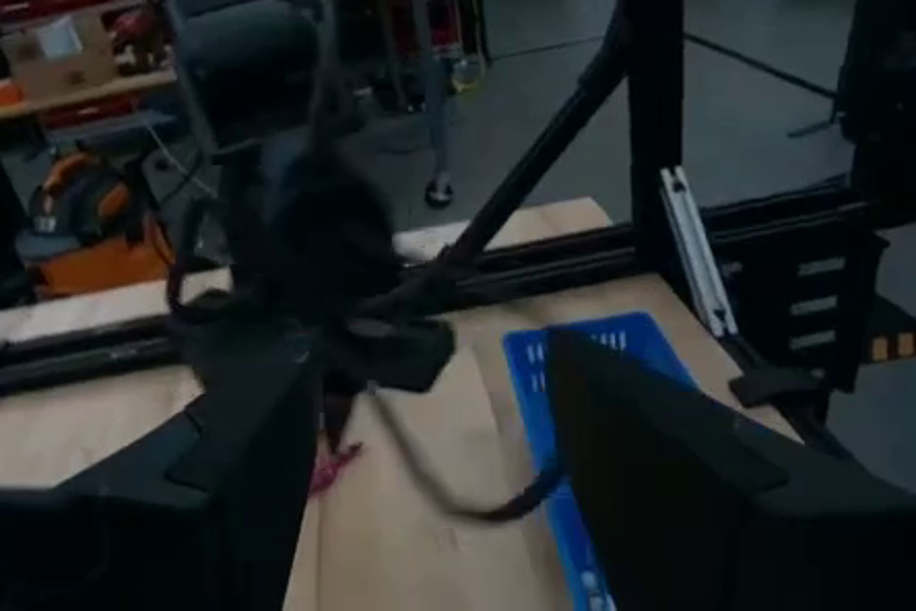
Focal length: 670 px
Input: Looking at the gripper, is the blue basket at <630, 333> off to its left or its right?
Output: right
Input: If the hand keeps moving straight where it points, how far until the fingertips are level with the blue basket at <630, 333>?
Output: 14.1 inches
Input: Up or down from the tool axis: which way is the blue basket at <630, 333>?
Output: down
